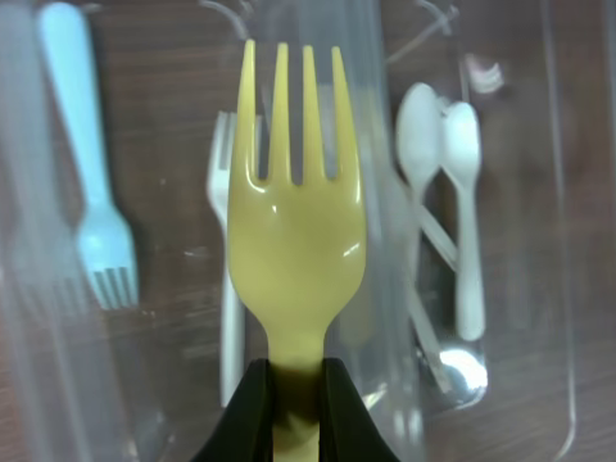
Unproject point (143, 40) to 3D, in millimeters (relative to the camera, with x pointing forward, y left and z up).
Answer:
(226, 91, 105)

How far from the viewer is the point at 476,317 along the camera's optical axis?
29.3cm

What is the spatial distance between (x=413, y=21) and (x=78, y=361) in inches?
11.47

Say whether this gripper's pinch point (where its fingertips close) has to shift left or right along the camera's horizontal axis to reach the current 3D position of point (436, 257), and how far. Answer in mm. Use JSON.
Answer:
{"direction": "right", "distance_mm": 91}

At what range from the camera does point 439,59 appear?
284 millimetres

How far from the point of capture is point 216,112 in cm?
24.0

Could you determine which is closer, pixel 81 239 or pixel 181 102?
pixel 81 239

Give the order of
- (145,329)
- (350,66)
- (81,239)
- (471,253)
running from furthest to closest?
(471,253) → (350,66) → (145,329) → (81,239)

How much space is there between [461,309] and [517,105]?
155mm

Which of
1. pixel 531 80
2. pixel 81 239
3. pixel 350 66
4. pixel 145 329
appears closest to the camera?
pixel 81 239

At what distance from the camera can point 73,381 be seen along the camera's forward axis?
22.3 centimetres

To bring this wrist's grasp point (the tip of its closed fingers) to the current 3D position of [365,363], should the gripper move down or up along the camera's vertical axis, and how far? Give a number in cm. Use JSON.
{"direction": "down", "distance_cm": 5.4}

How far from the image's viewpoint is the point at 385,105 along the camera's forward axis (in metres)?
0.27

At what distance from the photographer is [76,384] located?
0.22 m

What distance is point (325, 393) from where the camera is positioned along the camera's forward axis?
7.6cm

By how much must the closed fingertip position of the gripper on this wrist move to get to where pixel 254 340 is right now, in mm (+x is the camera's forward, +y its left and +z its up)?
(157, 30, -33)

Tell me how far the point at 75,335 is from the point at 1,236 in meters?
0.06

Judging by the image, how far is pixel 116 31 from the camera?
22.2cm

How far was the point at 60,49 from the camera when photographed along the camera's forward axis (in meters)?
0.21

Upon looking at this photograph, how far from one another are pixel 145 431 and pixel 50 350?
7.0 cm

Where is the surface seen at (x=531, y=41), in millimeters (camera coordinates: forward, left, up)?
(308, -165, 140)

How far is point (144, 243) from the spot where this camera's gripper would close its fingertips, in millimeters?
164

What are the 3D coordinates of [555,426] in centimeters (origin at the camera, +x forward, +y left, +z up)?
(33.1, -19.6, -15.6)

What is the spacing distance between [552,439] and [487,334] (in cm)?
11.2

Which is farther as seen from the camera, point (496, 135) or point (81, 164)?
point (496, 135)

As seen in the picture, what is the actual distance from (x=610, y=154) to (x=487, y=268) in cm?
14.8
